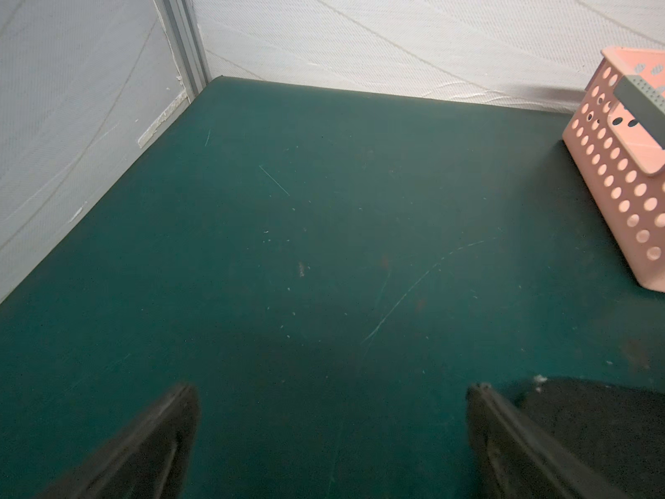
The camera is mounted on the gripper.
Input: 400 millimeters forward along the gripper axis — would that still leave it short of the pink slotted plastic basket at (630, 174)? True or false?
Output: False
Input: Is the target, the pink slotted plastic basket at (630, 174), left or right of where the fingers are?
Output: Right
